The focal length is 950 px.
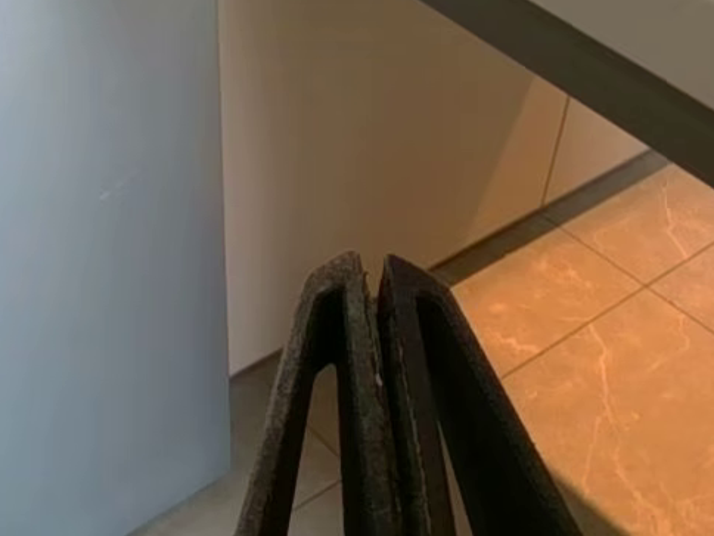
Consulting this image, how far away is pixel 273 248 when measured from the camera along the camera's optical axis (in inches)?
43.98

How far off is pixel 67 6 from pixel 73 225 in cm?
18.9

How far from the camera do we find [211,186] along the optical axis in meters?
0.872

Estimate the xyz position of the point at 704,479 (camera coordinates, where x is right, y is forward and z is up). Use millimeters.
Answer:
(445, 1260, -274)

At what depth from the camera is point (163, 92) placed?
776 mm

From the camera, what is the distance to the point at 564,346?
1.410 metres

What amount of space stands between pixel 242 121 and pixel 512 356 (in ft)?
1.983

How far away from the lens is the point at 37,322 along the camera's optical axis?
0.814 m

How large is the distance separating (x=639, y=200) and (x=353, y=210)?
679 millimetres

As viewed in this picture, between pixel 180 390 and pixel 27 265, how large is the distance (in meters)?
0.284

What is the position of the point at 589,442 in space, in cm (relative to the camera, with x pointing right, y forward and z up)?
(30.3, 128.9, -23.2)

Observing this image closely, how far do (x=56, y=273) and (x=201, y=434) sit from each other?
13.73 inches

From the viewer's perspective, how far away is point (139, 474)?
104.4 centimetres

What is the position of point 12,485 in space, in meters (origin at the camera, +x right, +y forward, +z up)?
(-0.344, 0.910, -0.213)

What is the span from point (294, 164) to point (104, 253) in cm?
29.5

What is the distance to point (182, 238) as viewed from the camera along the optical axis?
882 mm

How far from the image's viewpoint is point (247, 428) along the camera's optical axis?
1218 mm

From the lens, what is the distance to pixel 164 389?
990 mm
